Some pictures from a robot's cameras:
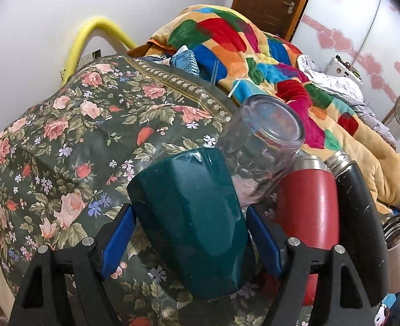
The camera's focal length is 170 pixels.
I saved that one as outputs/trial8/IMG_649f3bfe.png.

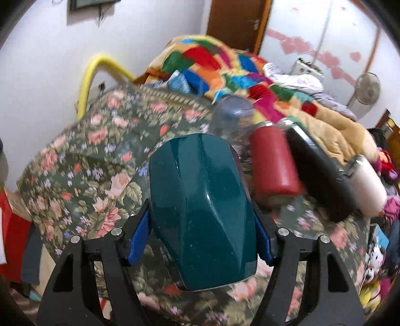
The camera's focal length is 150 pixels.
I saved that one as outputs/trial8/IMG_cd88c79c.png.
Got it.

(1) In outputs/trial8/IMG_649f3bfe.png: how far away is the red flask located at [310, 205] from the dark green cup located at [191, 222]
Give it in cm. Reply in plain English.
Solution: About 9.0 cm.
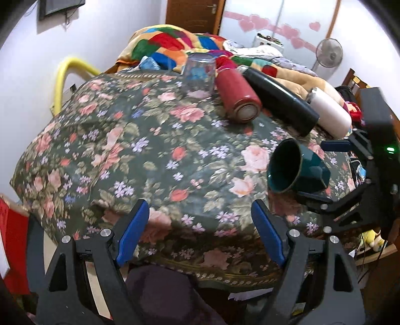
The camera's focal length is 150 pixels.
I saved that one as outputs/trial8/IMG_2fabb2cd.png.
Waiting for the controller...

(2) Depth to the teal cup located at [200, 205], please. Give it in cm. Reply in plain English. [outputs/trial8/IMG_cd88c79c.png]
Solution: The camera is 7.6 cm from the teal cup located at [200, 205].
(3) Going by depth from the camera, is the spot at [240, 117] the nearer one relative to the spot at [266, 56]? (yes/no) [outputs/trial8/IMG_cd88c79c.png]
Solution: yes
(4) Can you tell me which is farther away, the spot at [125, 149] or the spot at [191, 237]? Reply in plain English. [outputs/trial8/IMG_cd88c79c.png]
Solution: the spot at [125, 149]
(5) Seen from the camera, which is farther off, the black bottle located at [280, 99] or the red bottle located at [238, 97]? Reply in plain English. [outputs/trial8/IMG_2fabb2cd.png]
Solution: I think the black bottle.
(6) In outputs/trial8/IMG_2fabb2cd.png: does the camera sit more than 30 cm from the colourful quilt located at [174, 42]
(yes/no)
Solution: yes
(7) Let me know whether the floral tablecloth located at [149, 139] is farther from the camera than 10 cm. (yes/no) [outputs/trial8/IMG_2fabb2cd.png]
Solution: yes
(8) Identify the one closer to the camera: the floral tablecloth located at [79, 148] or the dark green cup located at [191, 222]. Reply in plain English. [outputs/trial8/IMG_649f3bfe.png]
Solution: The dark green cup, I think.
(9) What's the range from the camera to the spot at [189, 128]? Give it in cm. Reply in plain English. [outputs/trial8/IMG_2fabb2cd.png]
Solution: Somewhere near 24.6 cm.
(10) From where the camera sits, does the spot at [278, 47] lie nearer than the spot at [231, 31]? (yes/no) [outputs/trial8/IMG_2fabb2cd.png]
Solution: yes
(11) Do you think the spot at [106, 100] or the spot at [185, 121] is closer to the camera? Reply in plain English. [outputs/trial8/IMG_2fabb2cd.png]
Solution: Should be the spot at [185, 121].
